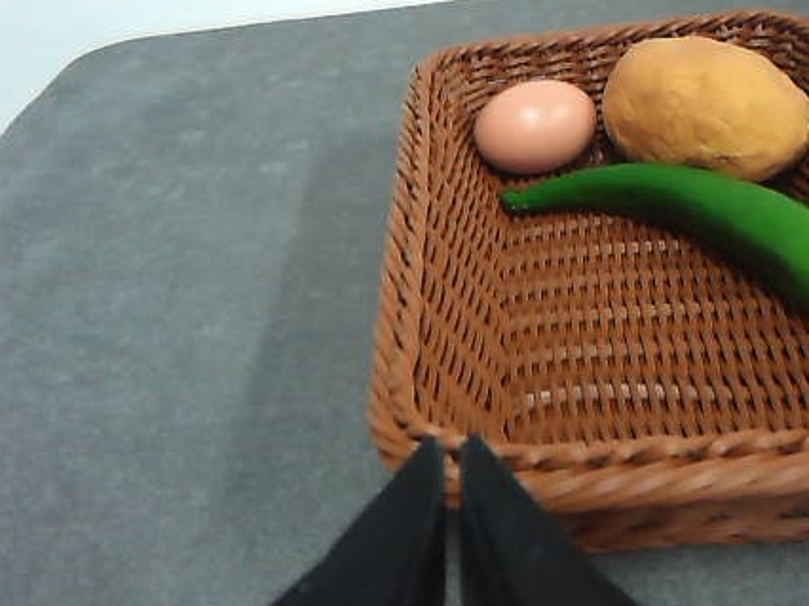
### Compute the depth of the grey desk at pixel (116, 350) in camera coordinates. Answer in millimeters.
Depth: 352 millimeters.

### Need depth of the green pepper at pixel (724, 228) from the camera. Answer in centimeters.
32.2 centimeters or so.

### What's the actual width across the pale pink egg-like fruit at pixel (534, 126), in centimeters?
My estimate is 5.7 centimeters.

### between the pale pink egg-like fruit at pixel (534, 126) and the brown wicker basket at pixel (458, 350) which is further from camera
The pale pink egg-like fruit, I'd say.

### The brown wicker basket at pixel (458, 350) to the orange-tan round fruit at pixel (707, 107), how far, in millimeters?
Somewhere around 162 millimeters.

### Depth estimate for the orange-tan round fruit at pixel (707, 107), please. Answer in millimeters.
Looks like 356 millimeters.

